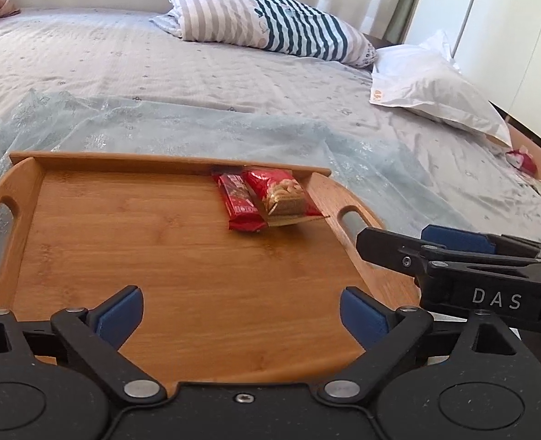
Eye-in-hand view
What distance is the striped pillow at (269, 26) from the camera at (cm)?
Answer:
About 109.5cm.
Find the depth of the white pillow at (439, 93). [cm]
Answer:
It's roughly 91.6cm from the lens.
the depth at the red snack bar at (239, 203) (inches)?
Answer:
It's about 12.7in away.
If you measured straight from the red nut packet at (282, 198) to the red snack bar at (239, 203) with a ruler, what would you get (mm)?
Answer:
About 41mm, straight-line.
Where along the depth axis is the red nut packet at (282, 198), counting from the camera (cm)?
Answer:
32.1cm from the camera.
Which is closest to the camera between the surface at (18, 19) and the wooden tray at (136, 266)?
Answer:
the wooden tray at (136, 266)
